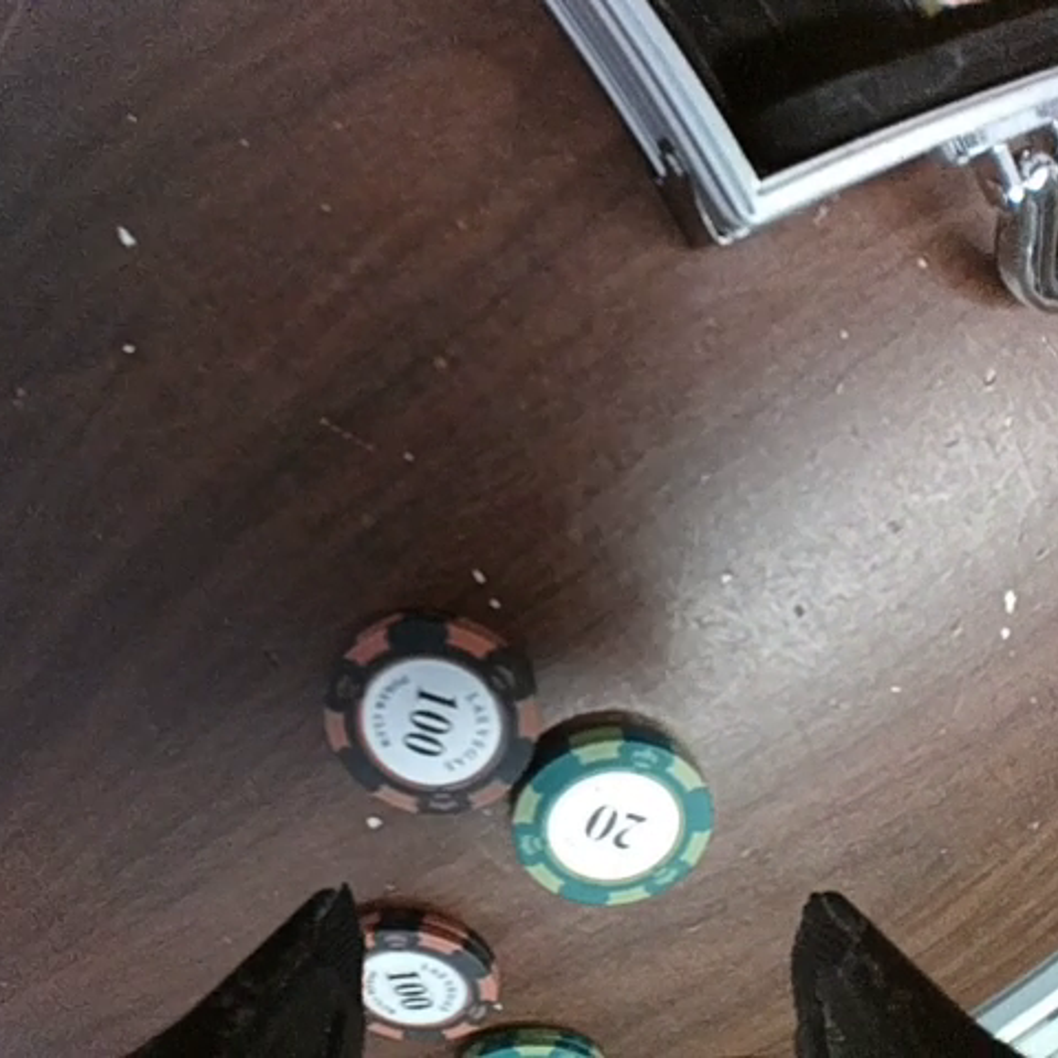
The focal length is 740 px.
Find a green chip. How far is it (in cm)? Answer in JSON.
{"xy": [611, 816], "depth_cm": 13.9}
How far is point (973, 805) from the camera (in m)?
0.153
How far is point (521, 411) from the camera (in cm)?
12.7
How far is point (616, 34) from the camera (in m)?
0.088
